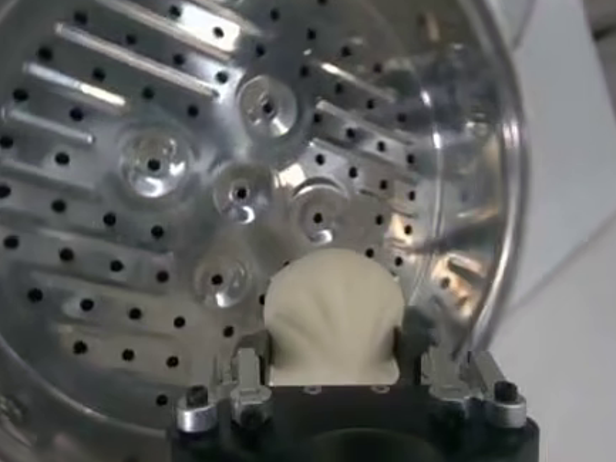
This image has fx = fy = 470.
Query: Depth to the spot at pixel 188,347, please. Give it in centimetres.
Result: 26.8 cm
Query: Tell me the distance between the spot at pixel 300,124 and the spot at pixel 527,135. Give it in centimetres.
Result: 13.1 cm
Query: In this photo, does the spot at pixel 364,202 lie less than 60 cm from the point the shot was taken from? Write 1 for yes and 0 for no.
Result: 1
